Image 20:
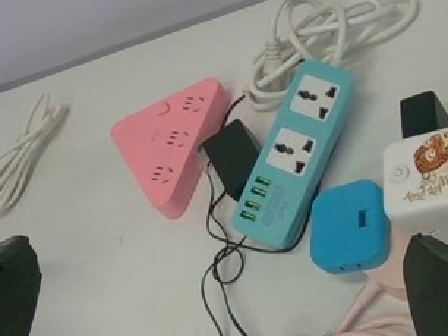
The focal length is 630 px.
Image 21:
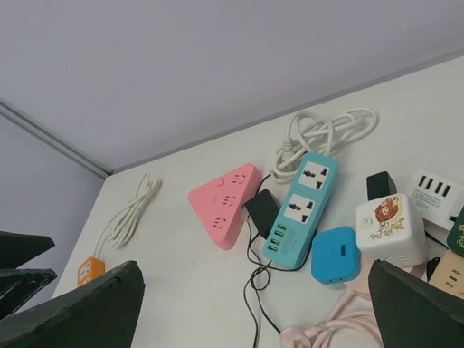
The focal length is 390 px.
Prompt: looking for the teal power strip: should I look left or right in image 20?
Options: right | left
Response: right

